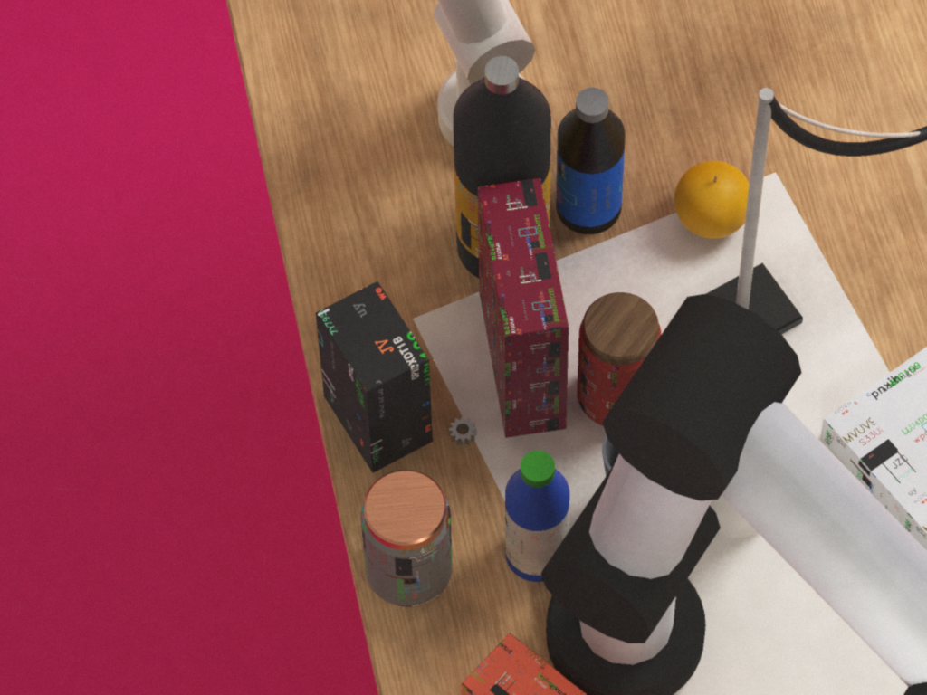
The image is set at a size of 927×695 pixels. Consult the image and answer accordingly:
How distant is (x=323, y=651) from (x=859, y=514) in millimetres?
1556

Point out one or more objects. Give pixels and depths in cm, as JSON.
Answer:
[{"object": "jar", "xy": [612, 349], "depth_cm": 332.0}, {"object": "bottle", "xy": [590, 165], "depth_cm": 342.0}]

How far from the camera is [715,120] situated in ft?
11.79

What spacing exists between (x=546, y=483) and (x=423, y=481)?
4.60 inches

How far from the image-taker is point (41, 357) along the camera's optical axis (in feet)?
14.72

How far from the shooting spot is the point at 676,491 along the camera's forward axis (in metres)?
2.87

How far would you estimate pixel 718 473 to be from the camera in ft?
9.20

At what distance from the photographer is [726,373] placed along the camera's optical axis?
110.62 inches

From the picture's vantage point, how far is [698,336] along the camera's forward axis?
2.83 m

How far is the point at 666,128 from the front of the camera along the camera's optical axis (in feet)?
11.78

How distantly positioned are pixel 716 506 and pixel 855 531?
0.52 metres

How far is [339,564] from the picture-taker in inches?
171.48

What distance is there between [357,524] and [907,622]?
710 millimetres

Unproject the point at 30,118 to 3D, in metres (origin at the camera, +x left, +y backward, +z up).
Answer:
(0.541, -4.643, 0.286)

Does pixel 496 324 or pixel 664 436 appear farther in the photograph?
pixel 496 324

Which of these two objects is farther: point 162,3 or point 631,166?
point 162,3

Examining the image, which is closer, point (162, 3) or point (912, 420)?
point (912, 420)

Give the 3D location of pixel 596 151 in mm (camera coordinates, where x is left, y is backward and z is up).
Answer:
(-122, -3410, 180)
